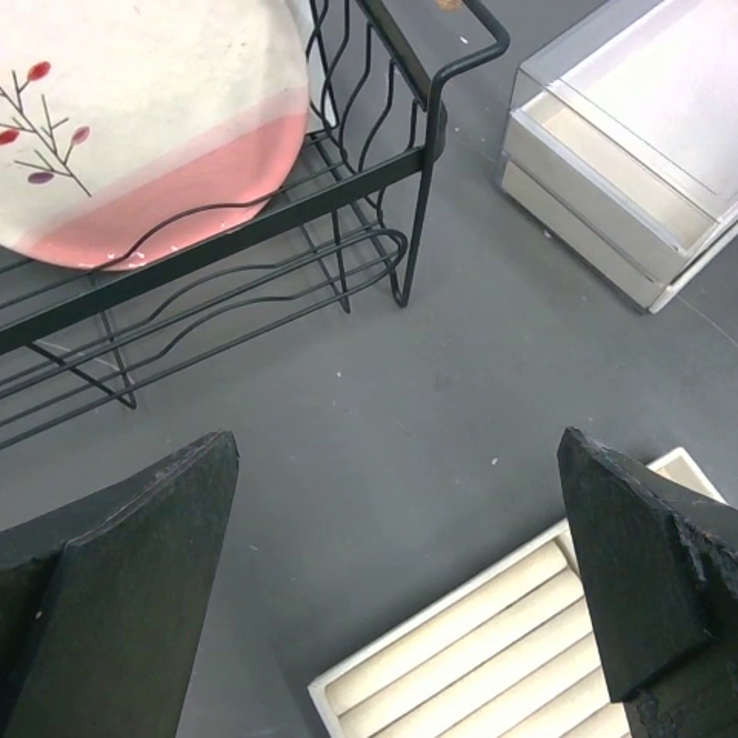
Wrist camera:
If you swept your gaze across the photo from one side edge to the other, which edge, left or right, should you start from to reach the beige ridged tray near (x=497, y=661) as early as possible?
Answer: right
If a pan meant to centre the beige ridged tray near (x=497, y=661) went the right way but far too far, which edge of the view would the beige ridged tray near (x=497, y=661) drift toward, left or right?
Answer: left
